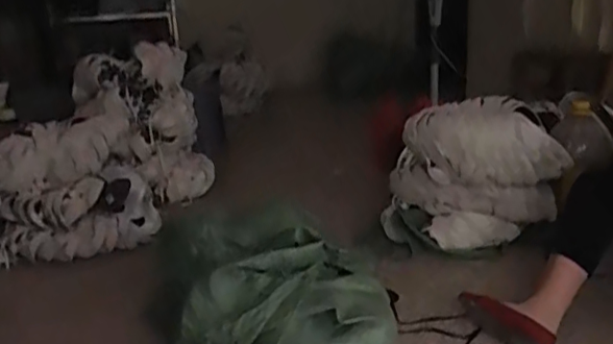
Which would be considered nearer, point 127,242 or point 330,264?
point 330,264

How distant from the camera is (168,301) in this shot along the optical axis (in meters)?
1.38

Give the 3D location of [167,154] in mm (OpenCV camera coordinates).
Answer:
(-393, -49, 1779)

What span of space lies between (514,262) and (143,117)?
1.08 meters

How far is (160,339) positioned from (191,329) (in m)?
0.31

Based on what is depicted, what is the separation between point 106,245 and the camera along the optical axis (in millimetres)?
1566

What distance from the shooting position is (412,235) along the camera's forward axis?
1.71 meters

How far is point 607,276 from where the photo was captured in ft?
4.63

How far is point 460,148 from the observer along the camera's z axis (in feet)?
5.28

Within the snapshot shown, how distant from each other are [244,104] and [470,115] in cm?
126.8

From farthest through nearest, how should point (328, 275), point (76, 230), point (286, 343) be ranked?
point (76, 230) > point (328, 275) > point (286, 343)

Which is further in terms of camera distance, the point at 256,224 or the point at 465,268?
the point at 465,268

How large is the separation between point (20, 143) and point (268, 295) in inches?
26.31

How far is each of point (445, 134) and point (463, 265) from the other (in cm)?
35.1

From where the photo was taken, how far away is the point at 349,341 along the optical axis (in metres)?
1.15

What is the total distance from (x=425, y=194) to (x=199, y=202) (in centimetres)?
65.1

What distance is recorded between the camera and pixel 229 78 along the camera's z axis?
104.80 inches

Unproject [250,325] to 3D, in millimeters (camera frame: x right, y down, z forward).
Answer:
(-102, 282, 1156)

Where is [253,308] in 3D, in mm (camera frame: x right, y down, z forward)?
(-97, 251, 1161)

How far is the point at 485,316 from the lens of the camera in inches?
54.77

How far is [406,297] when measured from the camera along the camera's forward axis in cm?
150.4

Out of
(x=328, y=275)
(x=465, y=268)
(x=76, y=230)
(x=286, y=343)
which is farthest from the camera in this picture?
(x=465, y=268)

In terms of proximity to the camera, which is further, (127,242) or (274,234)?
(127,242)
